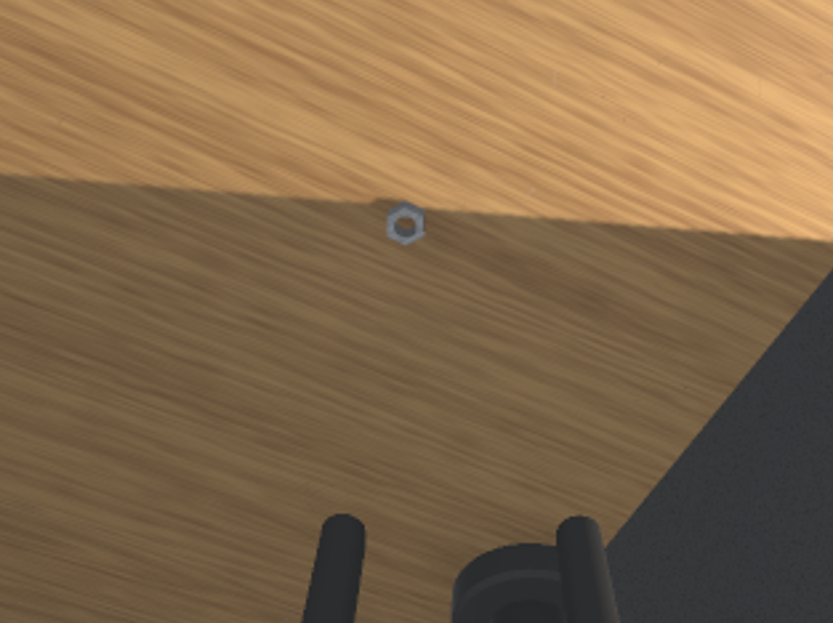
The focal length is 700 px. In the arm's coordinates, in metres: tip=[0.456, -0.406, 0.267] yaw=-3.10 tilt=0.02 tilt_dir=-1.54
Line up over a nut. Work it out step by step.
Nut: at (405, 232)
Spot straight below the gripper: (462, 161)
Gap right in the picture ≈ -0.025 m
Gap up in the picture ≈ -0.033 m
Picture right, in the arm's axes = (cos(yaw), sin(yaw)) = (cos(-3.10), sin(-3.10)) = (-0.999, -0.042)
Picture up, in the arm's axes = (-sin(yaw), cos(yaw)) = (0.042, -0.999)
Move = gap right * picture right + gap up * picture up = -0.025 * (-0.999, -0.042) + (-0.033) * (0.042, -0.999) = (0.024, 0.034) m
New position = tip + move = (0.456, -0.406) + (0.024, 0.034) = (0.480, -0.372) m
Length of the move = sqrt(0.024^2 + 0.034^2) = 0.042 m
Lined up before the move (within 0.02 m)? 0.042 >= 0.02, so no
